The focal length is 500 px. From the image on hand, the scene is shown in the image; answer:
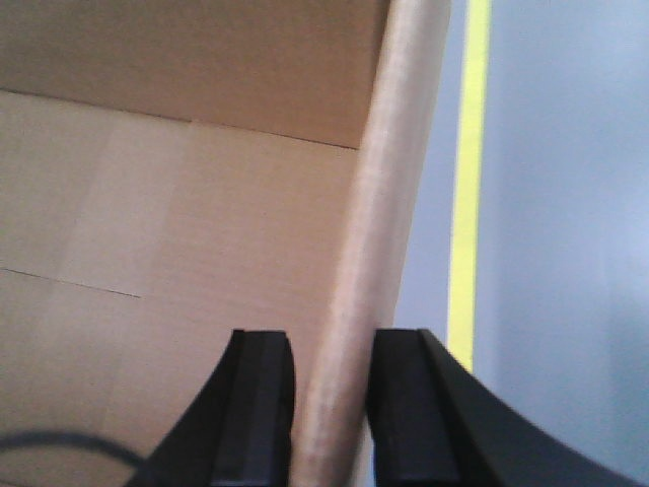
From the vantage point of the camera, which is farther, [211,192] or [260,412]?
[211,192]

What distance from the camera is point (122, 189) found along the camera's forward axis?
34.3cm

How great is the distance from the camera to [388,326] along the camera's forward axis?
0.436 ft

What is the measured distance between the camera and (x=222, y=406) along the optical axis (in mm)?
86

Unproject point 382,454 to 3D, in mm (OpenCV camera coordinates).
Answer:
(10, 39, 85)

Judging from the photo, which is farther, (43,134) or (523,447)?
(43,134)

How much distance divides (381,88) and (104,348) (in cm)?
26.8

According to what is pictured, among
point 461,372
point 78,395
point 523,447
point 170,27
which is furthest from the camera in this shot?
point 78,395

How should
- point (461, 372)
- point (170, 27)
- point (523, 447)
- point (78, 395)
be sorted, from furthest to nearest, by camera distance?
point (78, 395), point (170, 27), point (461, 372), point (523, 447)

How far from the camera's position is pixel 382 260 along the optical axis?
0.354 feet

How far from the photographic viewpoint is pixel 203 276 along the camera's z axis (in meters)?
0.317

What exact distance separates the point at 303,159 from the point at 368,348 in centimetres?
24.1

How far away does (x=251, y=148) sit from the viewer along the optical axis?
338 mm

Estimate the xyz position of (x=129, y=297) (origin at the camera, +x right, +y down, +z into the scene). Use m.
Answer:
(-0.125, 0.046, 0.322)

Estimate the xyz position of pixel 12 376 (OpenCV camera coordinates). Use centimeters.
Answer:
(-19.5, 9.5, 31.6)

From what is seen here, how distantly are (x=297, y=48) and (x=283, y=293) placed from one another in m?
0.147

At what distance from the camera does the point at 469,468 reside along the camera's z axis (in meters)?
0.071

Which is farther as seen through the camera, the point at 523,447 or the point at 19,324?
the point at 19,324

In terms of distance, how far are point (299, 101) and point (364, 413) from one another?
0.214 metres

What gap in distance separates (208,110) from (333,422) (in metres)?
0.271

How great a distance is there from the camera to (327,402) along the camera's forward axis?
0.306 ft

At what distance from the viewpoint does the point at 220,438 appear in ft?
0.255

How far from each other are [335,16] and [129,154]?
0.203 m
